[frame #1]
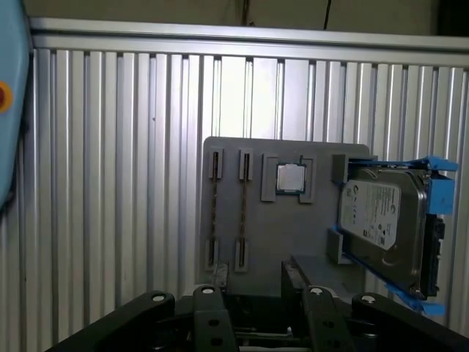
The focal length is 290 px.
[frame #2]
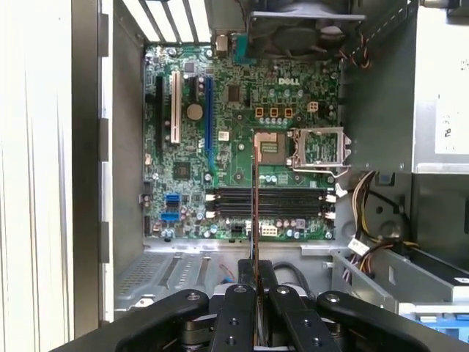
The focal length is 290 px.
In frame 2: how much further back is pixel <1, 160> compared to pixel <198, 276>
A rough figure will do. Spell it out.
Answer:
three inches
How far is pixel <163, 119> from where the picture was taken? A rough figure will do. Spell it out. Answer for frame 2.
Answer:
fourteen inches
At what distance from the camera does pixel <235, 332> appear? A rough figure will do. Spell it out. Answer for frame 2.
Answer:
three inches
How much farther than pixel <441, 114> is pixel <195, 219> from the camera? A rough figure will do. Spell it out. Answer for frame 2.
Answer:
six inches
